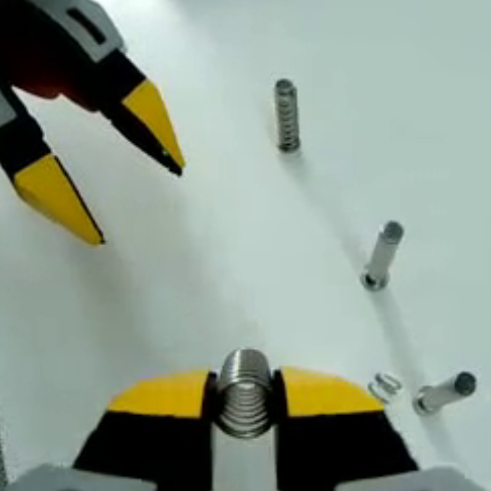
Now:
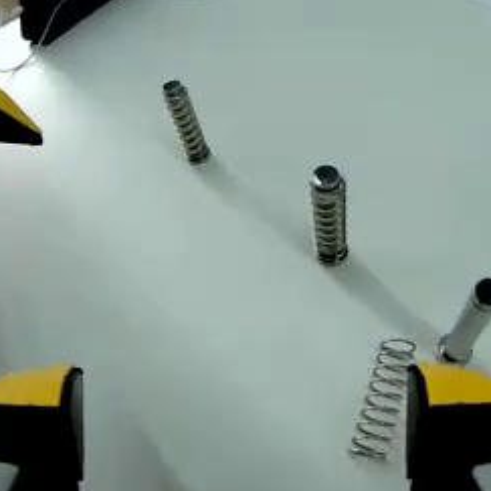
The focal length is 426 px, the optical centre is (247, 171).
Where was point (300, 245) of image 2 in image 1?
[353, 260]
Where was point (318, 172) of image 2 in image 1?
[387, 226]
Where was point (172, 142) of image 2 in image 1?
[270, 125]
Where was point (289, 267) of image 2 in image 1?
[339, 278]
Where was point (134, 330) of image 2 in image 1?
[193, 286]
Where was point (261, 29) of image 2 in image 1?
[382, 27]
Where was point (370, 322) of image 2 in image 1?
[383, 349]
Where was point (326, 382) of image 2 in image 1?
hidden
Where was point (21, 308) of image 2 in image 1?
hidden
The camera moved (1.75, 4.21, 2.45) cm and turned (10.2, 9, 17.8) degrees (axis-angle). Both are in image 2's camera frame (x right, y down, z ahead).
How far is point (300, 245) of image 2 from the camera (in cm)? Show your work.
Match in image 1: (353, 260)
Lens distortion: small
Without the rotation = (353, 260) rotated by (-10.2, -9, -17.8) degrees = (322, 310)
Shift in y = 310 − 245 = 65 px
Pixels from centre = 310 − 171 = 139 px
Depth = (focal length × move down − pixels from centre × move ahead) / shift = (426 × 4.21 − 139 × 2.45) / 65 = (1793.46 − 340.55) / 65 = 1452.91 / 65 = 22.4 cm
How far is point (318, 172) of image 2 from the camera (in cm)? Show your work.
Match in image 1: (387, 226)
Lens distortion: too large to triangulate
Estimated depth ≈ 17.1 cm
